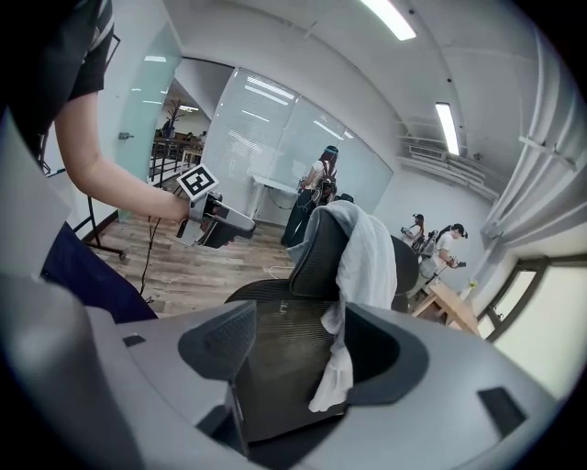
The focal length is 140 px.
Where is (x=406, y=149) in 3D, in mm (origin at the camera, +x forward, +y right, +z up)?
(2974, 3133, 2433)

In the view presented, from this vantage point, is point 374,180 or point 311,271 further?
point 374,180

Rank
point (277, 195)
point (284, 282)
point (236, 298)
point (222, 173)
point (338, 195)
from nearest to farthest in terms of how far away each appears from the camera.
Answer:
1. point (236, 298)
2. point (284, 282)
3. point (222, 173)
4. point (277, 195)
5. point (338, 195)

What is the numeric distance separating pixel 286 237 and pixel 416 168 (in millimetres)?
4127

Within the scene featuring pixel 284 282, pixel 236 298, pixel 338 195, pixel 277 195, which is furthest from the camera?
pixel 338 195

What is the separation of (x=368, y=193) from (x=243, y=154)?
3.218m

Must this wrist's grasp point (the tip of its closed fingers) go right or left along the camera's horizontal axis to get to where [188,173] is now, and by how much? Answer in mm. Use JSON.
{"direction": "left", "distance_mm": 208}

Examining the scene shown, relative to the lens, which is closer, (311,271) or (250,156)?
(311,271)

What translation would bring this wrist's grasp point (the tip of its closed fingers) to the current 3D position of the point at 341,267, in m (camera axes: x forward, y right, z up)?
(0.129, 0.086, -0.006)

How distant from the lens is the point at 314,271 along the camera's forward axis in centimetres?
22.1

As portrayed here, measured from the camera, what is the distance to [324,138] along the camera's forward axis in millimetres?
2315

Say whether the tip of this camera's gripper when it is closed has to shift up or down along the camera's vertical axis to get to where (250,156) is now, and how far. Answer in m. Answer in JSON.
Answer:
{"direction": "up", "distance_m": 1.342}

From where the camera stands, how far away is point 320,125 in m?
2.155

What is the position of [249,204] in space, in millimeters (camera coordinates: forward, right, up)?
(2498, -886, 564)

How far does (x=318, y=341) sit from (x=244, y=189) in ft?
8.232

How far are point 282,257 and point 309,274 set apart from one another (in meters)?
1.717

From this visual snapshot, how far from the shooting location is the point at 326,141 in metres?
2.376

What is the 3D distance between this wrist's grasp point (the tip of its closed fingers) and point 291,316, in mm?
150

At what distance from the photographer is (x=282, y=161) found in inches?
90.50

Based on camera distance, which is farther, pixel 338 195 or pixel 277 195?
pixel 338 195

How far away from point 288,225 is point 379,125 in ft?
10.390

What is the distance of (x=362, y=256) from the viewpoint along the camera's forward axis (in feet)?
0.773

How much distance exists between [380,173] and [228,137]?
12.073ft

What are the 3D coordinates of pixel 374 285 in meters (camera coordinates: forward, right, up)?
(0.221, 0.139, -0.093)

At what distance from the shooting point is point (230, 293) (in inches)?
44.19

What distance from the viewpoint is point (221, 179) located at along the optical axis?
2062 millimetres

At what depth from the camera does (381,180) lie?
3.437 metres
